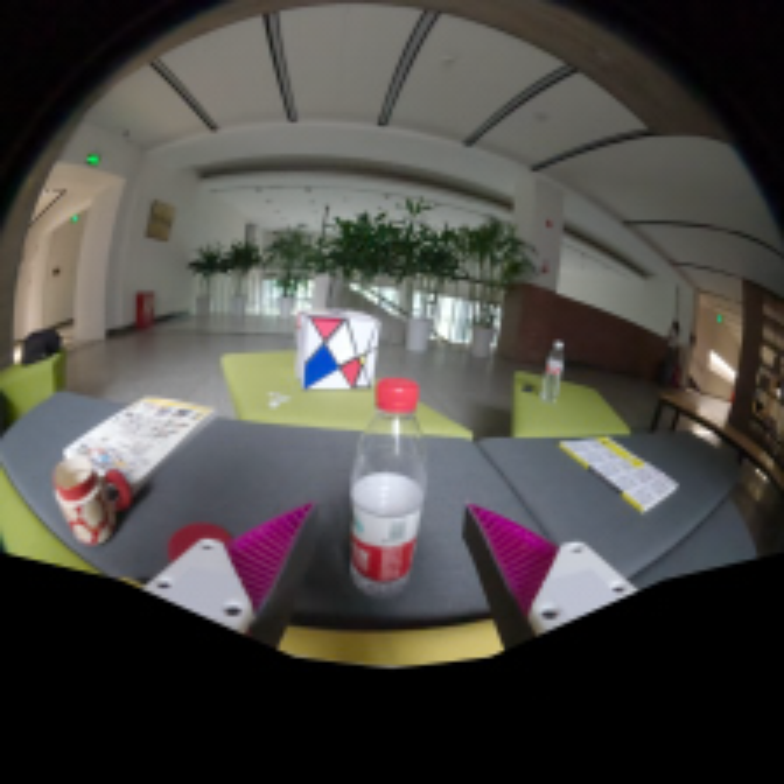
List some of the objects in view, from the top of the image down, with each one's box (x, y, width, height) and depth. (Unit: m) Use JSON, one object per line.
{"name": "green potted plant", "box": [396, 200, 62, 154], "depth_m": 3.607}
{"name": "green potted plant", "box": [326, 214, 70, 70], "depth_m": 3.289}
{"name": "green potted plant", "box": [455, 217, 81, 140], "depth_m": 3.645}
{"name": "green potted plant", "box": [266, 228, 52, 90], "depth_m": 5.249}
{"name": "green potted plant", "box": [189, 242, 35, 73], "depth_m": 4.892}
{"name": "green potted plant", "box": [224, 242, 38, 73], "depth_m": 5.059}
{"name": "red fire extinguisher box", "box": [136, 290, 18, 39], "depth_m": 3.512}
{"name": "colorful geometric paper bag", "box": [298, 312, 84, 76], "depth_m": 0.819}
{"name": "clear plastic bottle", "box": [539, 340, 25, 62], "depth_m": 1.036}
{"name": "green ottoman", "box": [220, 350, 252, 91], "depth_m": 0.829}
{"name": "green ottoman", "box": [511, 371, 119, 67], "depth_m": 1.007}
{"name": "clear plastic bottle", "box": [350, 378, 77, 220], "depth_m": 0.227}
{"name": "red round coaster", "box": [168, 522, 63, 42], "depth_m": 0.298}

